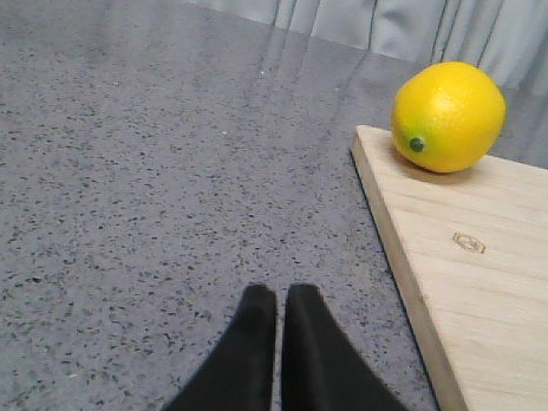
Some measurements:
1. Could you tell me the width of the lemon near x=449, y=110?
Roughly 73 millimetres.
